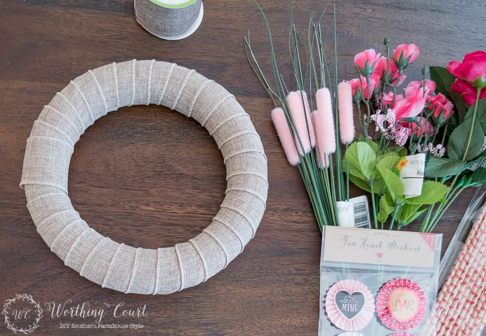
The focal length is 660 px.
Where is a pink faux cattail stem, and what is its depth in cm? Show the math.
Position in the image: (324, 126)
Edges: (323, 88), (325, 166)
Apparent span = √((325 - 323)² + (166 - 88)²) = 78 px
Physical span ≈ 9.4 cm
Depth = focal length · physical span / apparent span = 660 · 9.4 / 78 = 79.5 cm
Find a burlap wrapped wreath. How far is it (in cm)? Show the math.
Position in the image: (123, 256)
Edges: (28, 141), (262, 214)
Apparent span = √((262 - 28)² + (214 - 141)²) = 245 px
Physical span ≈ 28.2 cm
Depth = focal length · physical span / apparent span = 660 · 28.2 / 245 = 76.0 cm
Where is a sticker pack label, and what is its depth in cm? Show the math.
Position in the image: (379, 246)
Edges: (325, 243), (434, 250)
Apparent span = √((434 - 325)² + (250 - 243)²) = 109 px
Physical span ≈ 13.0 cm
Depth = focal length · physical span / apparent span = 660 · 13.0 / 109 = 78.7 cm
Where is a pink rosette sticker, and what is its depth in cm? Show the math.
Position in the image: (349, 305)
Edges: (338, 281), (360, 328)
Apparent span = √((360 - 338)² + (328 - 281)²) = 52 px
Physical span ≈ 6.1 cm
Depth = focal length · physical span / apparent span = 660 · 6.1 / 52 = 77.4 cm
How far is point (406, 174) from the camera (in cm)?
78.3
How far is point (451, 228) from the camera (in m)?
0.833
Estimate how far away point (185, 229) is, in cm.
79.3
